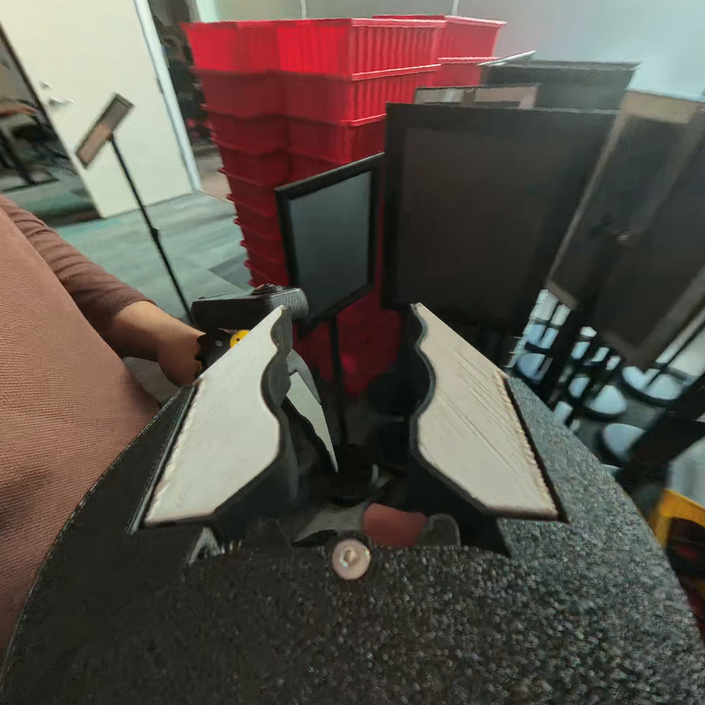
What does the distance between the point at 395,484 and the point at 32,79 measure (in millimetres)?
3725

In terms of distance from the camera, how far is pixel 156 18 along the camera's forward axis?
2.89m

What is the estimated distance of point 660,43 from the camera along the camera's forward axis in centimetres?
115.9

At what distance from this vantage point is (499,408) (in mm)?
85

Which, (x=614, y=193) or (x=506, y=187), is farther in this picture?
(x=614, y=193)

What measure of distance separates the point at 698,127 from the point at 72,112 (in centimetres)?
388.7

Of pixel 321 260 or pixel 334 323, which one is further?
pixel 334 323

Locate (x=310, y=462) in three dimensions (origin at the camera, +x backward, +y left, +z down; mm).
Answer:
(-1376, 169, 440)

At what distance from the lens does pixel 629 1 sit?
1150mm

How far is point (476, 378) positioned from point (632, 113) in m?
0.59

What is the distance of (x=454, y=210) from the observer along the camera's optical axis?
46.4cm

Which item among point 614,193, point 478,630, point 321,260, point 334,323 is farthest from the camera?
point 334,323

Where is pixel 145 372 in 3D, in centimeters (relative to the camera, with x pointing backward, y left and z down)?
(-174.6, 106.4, 10.3)

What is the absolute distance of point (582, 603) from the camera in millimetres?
51

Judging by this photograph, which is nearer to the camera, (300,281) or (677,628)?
(677,628)

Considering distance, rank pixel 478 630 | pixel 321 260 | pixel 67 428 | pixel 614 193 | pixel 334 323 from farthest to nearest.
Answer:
pixel 334 323
pixel 321 260
pixel 614 193
pixel 67 428
pixel 478 630

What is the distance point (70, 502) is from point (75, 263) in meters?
0.27

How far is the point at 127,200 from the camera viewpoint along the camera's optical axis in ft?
10.58

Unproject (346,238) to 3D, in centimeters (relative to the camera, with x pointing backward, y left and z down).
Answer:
(-66.6, 1.2, -22.7)

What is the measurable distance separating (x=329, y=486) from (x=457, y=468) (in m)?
1.30

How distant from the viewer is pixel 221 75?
91.5 cm

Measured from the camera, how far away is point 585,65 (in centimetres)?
60.7

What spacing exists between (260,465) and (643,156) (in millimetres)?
612
